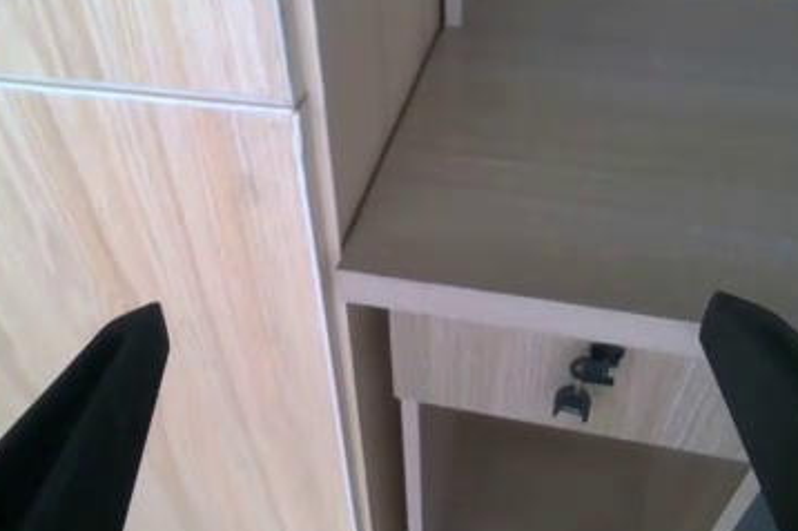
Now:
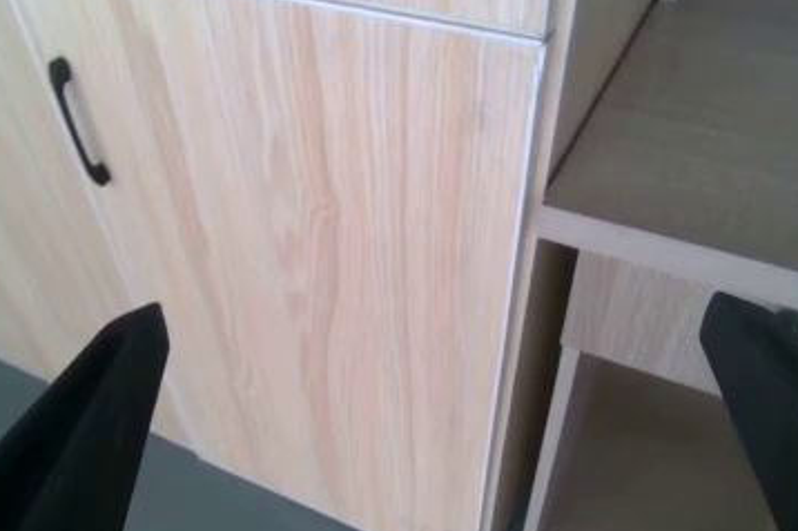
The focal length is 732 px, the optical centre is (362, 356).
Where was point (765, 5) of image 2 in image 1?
[547, 22]
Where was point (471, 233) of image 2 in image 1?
[275, 303]
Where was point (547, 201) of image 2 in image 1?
[342, 265]
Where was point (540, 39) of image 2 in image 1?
[290, 106]
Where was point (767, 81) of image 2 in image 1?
[555, 102]
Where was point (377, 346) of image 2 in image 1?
[215, 422]
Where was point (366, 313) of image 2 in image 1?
[194, 391]
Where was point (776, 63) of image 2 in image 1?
[562, 82]
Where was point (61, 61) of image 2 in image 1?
out of view
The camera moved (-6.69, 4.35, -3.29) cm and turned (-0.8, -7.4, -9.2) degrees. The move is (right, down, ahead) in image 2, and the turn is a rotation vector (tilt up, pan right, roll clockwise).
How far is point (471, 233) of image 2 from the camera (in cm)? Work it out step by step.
Match in image 1: (275, 303)
Lens distortion: small
Corrected for the turn = (275, 303) rotated by (0.8, 7.4, 9.2) degrees = (380, 287)
Disparity in x = 380 - 471 = -91 px
Pixels from centre = 380 - 362 = 18 px
Depth = (focal length * move right - pixels from centre * move ahead) / disparity = (732 * (-6.69) - 18 * (-3.29)) / (-91) = (-4897.08 - (-59.22)) / (-91) = -4837.86 / (-91) = 53.2 cm
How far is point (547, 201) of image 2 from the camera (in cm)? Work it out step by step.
Match in image 1: (342, 265)
Lens distortion: small
Corrected for the turn = (342, 265) rotated by (0.8, 7.4, 9.2) degrees = (452, 260)
Disparity in x = 452 - 547 = -95 px
Pixels from centre = 452 - 362 = 90 px
Depth = (focal length * move right - pixels from centre * move ahead) / disparity = (732 * (-6.69) - 90 * (-3.29)) / (-95) = (-4897.08 - (-296.1)) / (-95) = -4600.98 / (-95) = 48.4 cm
